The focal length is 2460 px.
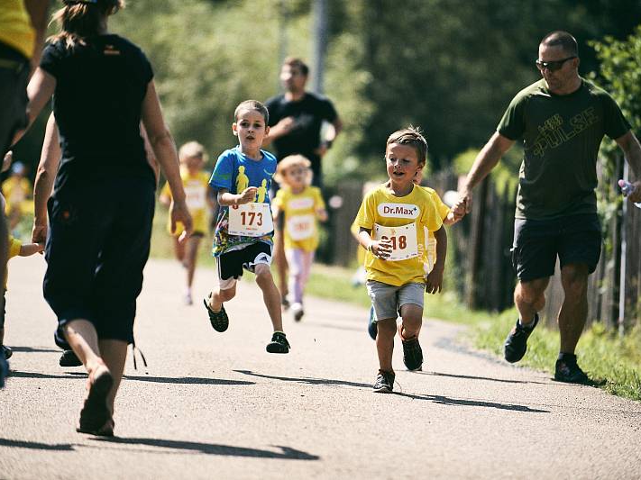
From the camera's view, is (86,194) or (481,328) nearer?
(86,194)

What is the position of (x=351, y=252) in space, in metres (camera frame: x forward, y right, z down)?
(52.22, 0.65, 0.27)

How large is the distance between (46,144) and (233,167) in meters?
4.38

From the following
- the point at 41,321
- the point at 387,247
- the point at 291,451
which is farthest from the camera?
the point at 41,321

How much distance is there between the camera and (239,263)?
16596 millimetres

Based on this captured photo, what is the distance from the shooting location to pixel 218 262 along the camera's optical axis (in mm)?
16815

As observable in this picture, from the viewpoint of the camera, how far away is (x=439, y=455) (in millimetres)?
10748

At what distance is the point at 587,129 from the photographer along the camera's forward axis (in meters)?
16.2

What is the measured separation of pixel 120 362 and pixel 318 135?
14.4 meters

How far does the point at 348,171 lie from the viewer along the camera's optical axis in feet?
246

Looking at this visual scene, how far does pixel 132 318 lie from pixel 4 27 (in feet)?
6.97

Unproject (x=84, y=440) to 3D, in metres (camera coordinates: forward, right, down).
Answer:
(10.60, -1.02, 0.87)

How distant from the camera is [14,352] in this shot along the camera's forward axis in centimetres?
1660

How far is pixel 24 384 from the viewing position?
13.6 meters

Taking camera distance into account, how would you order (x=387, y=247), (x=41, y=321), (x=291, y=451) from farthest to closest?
1. (x=41, y=321)
2. (x=387, y=247)
3. (x=291, y=451)

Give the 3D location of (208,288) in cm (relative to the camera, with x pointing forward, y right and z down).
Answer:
(3294, -150, 65)

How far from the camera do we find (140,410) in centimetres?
1228

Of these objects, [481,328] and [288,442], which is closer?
[288,442]

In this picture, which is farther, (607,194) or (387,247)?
(607,194)

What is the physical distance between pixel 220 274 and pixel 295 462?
6.56 m

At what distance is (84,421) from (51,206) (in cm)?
99

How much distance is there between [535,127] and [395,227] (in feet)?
6.70

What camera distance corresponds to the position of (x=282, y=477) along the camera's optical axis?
952cm
